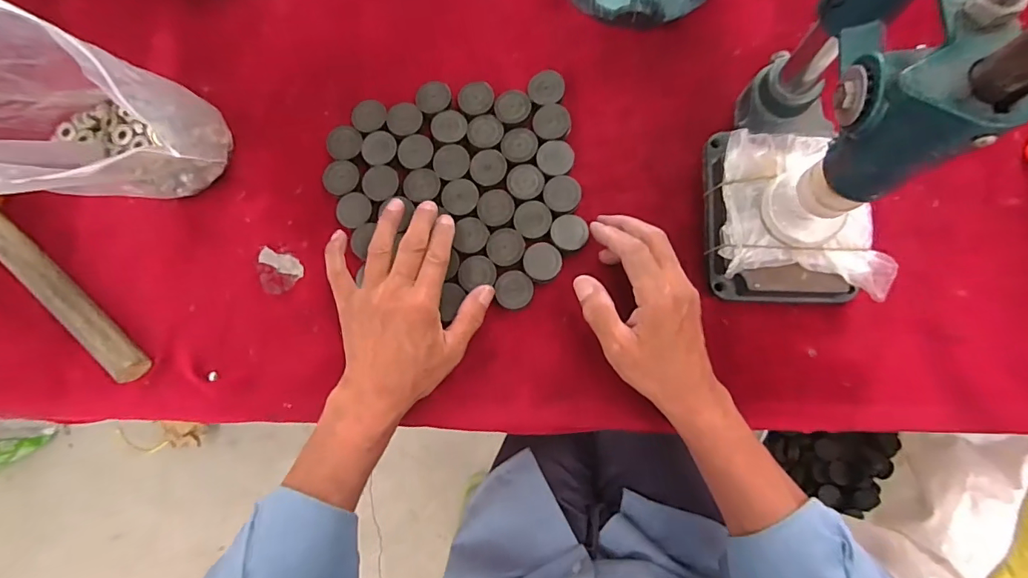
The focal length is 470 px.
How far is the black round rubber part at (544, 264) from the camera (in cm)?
40.5
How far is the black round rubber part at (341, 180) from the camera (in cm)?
43.9
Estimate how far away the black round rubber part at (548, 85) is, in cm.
43.4
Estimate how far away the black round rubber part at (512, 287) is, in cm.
40.7
